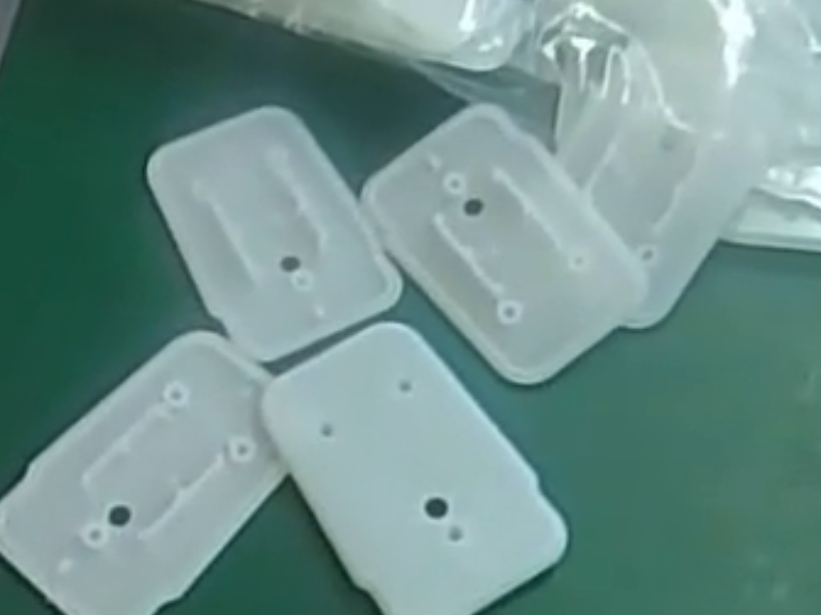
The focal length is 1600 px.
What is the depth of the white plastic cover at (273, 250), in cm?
39.5
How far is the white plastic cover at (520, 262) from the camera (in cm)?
38.4
